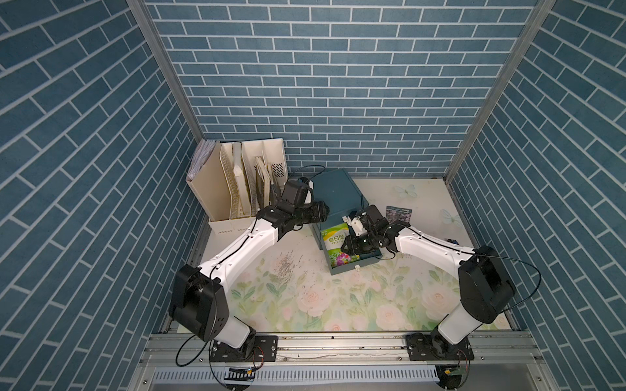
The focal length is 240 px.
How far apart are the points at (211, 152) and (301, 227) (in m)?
0.46
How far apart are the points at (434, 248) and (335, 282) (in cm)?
45.1
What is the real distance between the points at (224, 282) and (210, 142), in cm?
68.2
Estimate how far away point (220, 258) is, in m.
0.47
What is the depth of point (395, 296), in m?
0.86
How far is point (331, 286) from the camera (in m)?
0.88
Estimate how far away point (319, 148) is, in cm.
113.5
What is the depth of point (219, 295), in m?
0.42
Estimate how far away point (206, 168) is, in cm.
85.0
